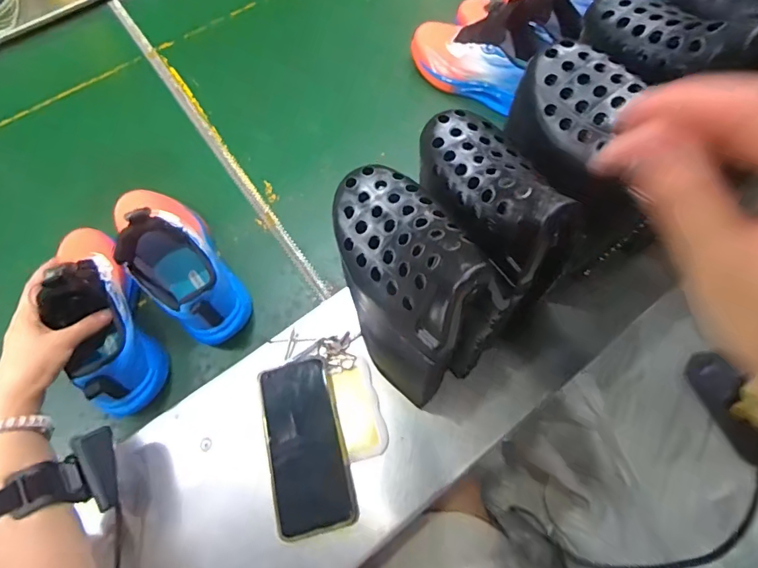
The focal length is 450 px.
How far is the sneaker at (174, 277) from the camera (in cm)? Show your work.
Opposite edges: (117, 199), (244, 327)
Physical span across the line of sight ≈ 20.8 cm
Span in the image = √((244 − 117)² + (327 − 199)²) = 180 px
Distance from the camera = focal length × physical span ÷ span in the image = 450 × 20.8 ÷ 180 = 52.0 cm
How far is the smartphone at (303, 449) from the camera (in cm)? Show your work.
Opposite edges: (288, 362), (322, 531)
Physical span across the line of sight ≈ 17.4 cm
Span in the image = √((322 − 288)² + (531 − 362)²) = 172 px
Distance from the camera = focal length × physical span ÷ span in the image = 450 × 17.4 ÷ 172 = 45.5 cm
